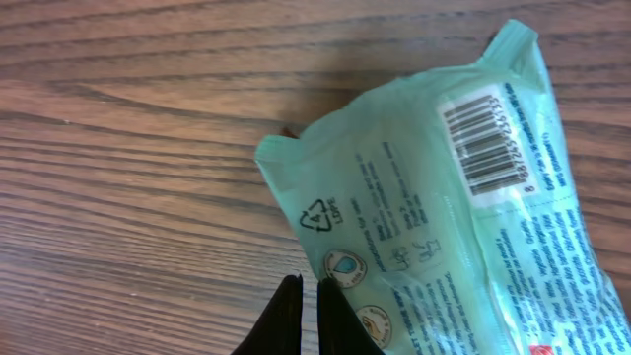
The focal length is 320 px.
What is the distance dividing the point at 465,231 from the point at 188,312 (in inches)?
4.42

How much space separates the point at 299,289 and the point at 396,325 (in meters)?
0.03

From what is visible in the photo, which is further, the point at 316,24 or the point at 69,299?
the point at 69,299

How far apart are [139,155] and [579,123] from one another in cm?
14.6

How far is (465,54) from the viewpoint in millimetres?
93

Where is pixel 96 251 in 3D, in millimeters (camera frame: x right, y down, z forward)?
(-92, 32, 135)

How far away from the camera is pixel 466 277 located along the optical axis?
82 mm

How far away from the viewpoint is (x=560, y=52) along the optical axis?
8.9 cm

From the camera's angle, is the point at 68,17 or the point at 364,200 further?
the point at 68,17

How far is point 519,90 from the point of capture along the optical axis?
7.9cm

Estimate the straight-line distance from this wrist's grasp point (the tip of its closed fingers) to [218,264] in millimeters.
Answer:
47

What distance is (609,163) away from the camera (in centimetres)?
9.2

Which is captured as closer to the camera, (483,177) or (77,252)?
(483,177)

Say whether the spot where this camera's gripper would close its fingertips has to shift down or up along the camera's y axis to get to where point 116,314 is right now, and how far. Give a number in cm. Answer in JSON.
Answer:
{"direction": "down", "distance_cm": 2.6}

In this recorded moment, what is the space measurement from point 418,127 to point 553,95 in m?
0.04

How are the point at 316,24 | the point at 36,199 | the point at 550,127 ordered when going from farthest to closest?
1. the point at 36,199
2. the point at 316,24
3. the point at 550,127

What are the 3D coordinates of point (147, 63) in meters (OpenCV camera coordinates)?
(-0.059, -0.040, 0.112)

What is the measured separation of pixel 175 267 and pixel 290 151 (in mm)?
76

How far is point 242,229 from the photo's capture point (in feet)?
0.39

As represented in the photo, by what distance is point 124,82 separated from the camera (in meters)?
0.12

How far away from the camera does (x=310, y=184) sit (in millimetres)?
87

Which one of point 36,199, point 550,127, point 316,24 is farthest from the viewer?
point 36,199

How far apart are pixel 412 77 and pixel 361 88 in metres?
0.02

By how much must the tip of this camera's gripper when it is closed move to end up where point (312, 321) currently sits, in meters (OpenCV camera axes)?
(0.000, 0.021, 0.028)

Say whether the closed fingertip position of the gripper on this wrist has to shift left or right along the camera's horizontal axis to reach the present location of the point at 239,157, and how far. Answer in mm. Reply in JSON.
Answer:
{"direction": "left", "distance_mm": 26}

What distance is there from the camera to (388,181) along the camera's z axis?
83 mm

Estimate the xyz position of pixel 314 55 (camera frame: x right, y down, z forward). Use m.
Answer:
(0.000, -0.038, 0.101)
